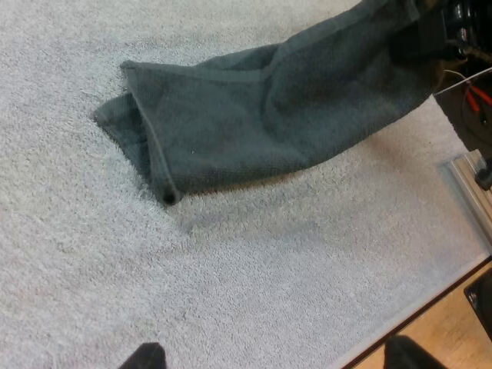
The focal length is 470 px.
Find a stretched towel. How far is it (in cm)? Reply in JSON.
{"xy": [270, 111], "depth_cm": 38.3}
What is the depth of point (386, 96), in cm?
36.1
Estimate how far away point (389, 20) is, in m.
0.33
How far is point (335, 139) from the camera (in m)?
0.38
